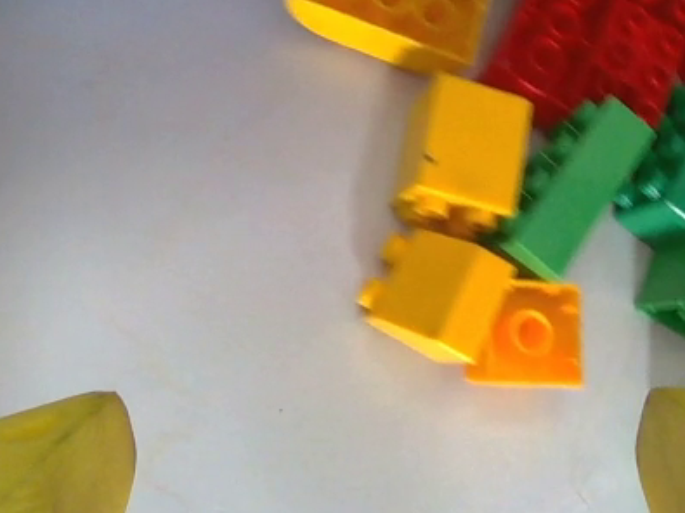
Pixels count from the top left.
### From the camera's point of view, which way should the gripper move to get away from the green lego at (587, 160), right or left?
left

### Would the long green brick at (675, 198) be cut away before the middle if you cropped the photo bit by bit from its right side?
yes

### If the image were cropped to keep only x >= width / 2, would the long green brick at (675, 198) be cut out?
no

